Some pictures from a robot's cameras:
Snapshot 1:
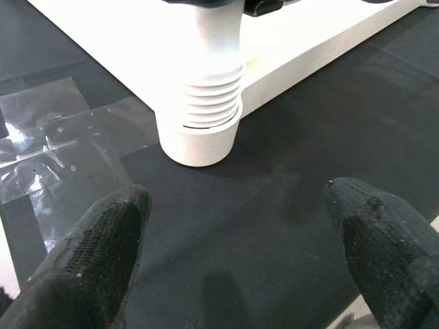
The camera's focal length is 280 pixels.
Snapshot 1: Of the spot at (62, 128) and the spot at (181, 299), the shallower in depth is the spot at (181, 299).
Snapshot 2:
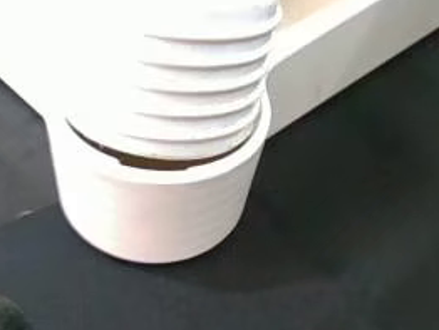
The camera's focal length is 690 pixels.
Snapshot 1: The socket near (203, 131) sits 17 centimetres from the camera.
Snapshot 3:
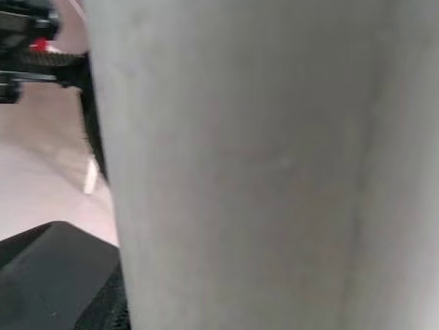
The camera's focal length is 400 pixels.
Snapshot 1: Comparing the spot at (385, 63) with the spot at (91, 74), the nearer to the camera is the spot at (91, 74).
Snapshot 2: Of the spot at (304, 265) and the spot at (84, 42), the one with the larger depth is the spot at (304, 265).
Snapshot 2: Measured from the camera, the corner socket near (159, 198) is 18 centimetres away.
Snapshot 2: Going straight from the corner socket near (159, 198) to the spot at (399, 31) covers 14 centimetres.
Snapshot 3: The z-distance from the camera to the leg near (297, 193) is 5 centimetres.
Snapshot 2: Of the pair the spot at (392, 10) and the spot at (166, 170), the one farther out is the spot at (392, 10).
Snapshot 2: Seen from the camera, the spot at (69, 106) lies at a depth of 17 centimetres.
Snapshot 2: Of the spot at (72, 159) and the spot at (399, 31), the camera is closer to the spot at (72, 159).
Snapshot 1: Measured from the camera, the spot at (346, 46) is 30 centimetres away.
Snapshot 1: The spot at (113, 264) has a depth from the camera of 7 centimetres.
